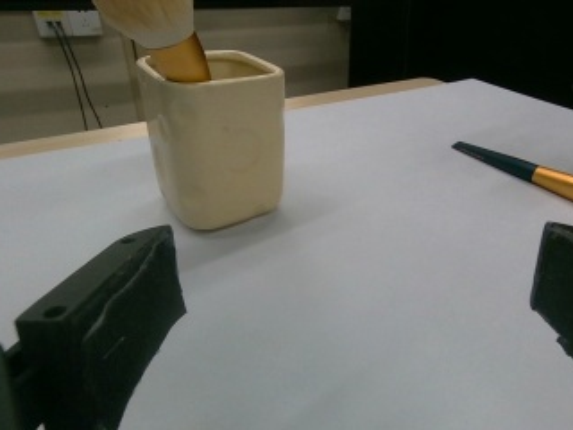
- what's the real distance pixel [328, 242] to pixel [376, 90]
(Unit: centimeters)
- Close to 47.1 centimeters.
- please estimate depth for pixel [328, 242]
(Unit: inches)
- The depth is 11.1 inches.
